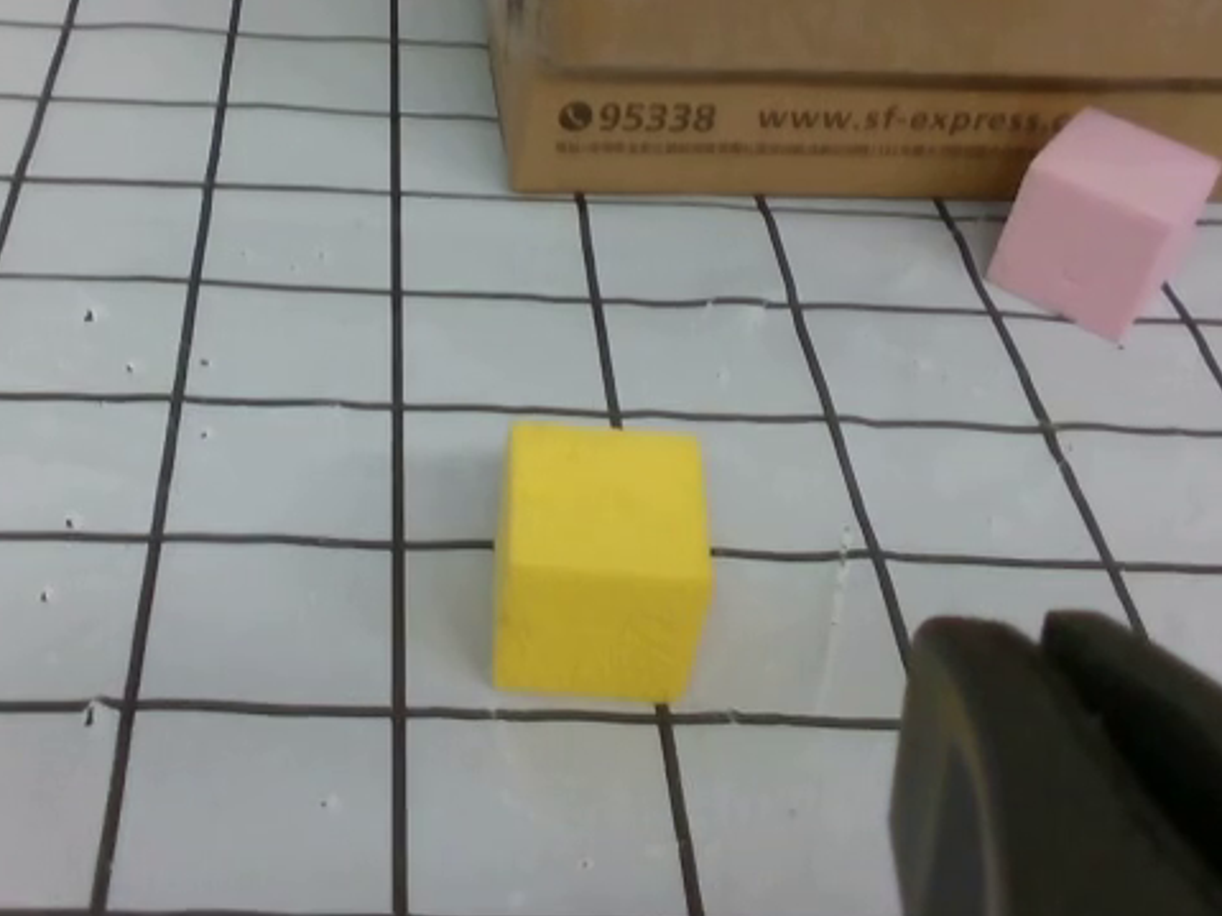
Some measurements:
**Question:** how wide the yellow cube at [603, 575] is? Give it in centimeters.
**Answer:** 3.7 cm

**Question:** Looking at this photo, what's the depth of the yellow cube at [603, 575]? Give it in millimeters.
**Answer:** 267 mm

